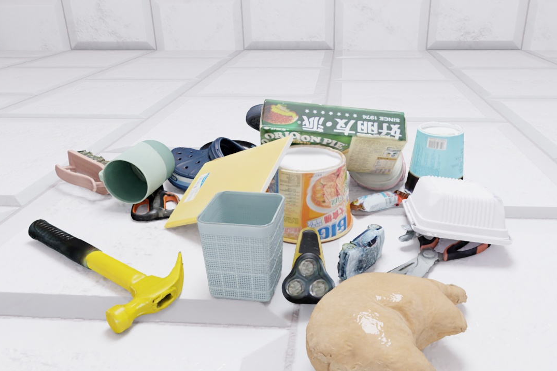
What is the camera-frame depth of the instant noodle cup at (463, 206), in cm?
70.6
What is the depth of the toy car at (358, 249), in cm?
63.1
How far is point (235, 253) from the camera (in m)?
0.541
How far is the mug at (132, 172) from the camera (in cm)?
82.1
